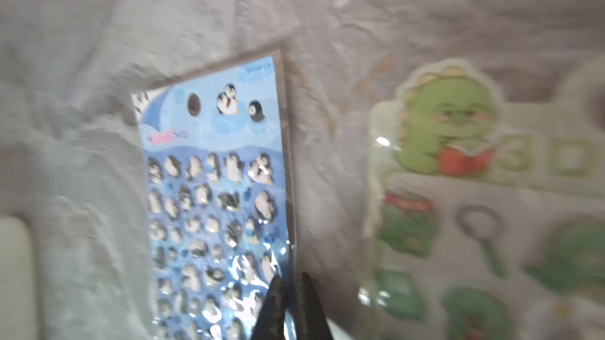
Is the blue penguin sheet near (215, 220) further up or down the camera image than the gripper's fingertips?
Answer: Up
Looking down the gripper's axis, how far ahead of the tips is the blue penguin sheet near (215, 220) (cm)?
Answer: 2.7 centimetres
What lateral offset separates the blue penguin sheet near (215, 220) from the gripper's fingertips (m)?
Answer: 0.037 metres left
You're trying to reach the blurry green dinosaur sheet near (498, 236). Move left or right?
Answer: Right
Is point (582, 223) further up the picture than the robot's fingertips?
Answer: Yes
